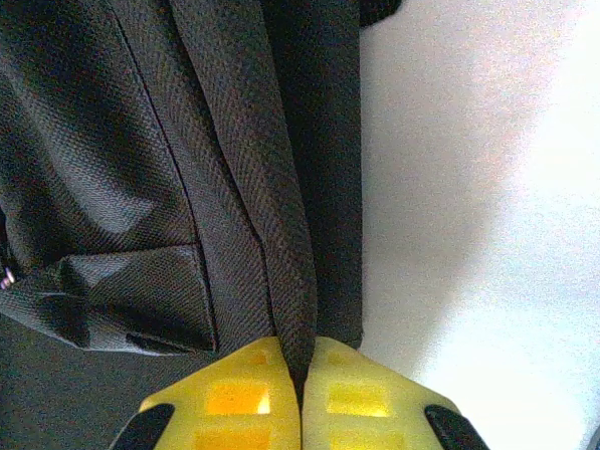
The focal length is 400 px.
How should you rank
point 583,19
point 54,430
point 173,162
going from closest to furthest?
point 583,19, point 173,162, point 54,430

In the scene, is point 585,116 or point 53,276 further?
point 53,276

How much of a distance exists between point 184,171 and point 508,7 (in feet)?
0.29

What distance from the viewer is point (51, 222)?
145 millimetres

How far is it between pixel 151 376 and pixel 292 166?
0.371 feet

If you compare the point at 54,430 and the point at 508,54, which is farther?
the point at 54,430

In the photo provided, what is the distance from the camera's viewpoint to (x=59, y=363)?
0.567ft

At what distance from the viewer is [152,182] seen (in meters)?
0.12

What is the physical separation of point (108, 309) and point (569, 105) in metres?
0.15

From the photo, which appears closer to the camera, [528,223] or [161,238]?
[528,223]

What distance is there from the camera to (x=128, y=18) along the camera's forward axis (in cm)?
9.6

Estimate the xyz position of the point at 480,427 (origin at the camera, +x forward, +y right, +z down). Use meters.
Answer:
(0.110, 0.050, 0.056)

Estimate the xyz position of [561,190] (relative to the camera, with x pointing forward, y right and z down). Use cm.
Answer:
(8.5, 5.7, -0.8)

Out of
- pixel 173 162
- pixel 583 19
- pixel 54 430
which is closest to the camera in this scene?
pixel 583 19

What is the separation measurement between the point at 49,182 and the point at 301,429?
13.3cm

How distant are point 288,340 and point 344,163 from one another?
47 mm

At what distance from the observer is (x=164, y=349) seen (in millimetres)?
137

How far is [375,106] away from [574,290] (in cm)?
6.5

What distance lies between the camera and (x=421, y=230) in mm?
108

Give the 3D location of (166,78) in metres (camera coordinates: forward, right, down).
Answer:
(0.095, -0.032, -0.036)

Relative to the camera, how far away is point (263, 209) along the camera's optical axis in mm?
87

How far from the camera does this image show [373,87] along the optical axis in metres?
0.11

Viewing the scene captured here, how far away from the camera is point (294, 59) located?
0.10 m
